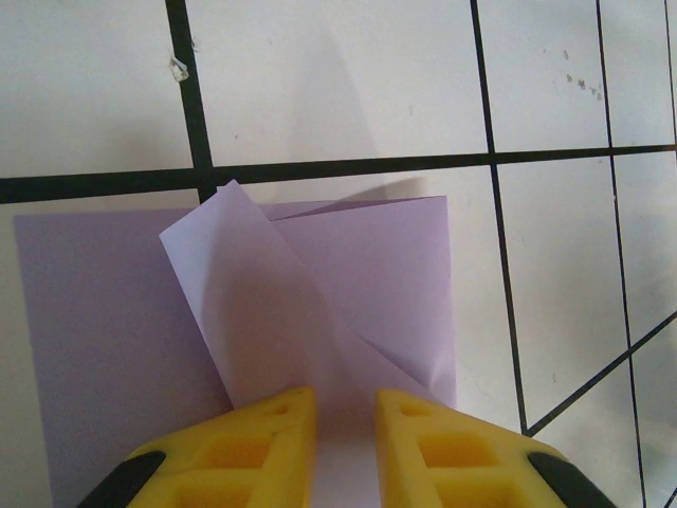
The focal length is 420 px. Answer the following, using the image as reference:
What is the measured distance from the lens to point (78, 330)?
7.0 centimetres

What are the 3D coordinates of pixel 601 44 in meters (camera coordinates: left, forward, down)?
(-0.126, 0.197, -0.101)

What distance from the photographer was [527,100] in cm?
15.6

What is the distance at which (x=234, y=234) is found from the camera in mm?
79

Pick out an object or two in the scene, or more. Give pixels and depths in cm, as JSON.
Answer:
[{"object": "folded lavender paper", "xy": [349, 275], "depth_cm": 9.8}]

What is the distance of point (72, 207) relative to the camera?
0.07m

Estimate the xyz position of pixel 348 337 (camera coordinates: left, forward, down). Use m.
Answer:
(-0.003, 0.091, 0.017)

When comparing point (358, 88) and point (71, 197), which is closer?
point (71, 197)

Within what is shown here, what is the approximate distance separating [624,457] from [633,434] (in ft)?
0.05

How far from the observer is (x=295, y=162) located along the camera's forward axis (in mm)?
96

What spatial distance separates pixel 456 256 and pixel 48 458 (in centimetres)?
10.9

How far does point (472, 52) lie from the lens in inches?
5.38

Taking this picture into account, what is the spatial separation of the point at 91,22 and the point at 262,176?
0.132 ft

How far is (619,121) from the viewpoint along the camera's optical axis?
0.679 feet

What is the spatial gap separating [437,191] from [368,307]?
45mm

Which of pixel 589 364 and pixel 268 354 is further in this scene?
pixel 589 364

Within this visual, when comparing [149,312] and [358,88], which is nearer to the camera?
[149,312]

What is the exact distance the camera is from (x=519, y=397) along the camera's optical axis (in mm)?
149
